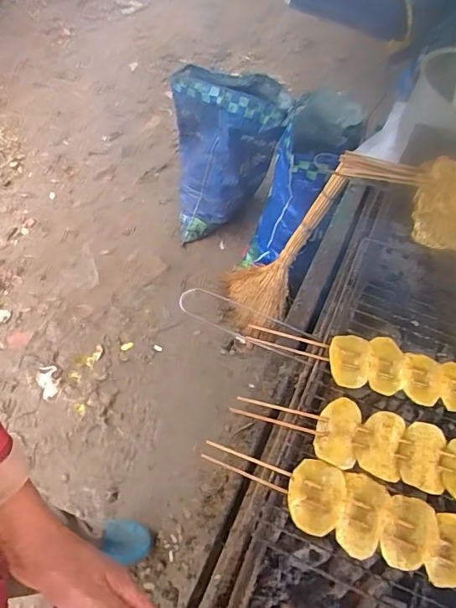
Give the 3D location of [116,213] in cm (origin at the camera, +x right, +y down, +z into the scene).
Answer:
(-37.1, -30.1, 159.4)

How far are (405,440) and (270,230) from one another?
958 mm

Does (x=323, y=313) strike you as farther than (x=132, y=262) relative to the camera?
No

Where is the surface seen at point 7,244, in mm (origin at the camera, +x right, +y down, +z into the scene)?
(-690, -185, 1504)

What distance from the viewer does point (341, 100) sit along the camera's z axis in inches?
47.44

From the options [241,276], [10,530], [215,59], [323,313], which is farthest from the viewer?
[215,59]

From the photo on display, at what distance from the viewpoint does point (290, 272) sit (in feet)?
4.071

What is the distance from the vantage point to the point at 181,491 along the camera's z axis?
1.133 m

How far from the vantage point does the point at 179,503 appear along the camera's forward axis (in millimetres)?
1132

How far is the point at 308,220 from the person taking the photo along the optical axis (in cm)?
115.5

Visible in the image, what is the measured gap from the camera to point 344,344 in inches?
20.26

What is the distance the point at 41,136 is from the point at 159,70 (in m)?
0.560

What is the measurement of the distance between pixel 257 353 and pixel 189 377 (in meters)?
0.199

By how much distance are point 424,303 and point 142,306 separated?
0.874 meters

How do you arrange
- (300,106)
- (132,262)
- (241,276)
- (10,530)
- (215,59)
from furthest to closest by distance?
(215,59) → (132,262) → (241,276) → (300,106) → (10,530)

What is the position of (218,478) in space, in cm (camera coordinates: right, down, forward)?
(-1.4, 26.1, 71.9)

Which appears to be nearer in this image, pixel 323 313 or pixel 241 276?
pixel 323 313

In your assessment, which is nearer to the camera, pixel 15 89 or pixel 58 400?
pixel 58 400

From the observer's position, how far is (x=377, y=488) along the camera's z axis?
0.437 metres

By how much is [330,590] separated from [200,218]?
118.4 centimetres

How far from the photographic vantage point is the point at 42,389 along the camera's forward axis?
126.8cm

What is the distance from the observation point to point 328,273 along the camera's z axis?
2.947 ft

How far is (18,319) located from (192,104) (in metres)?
0.767
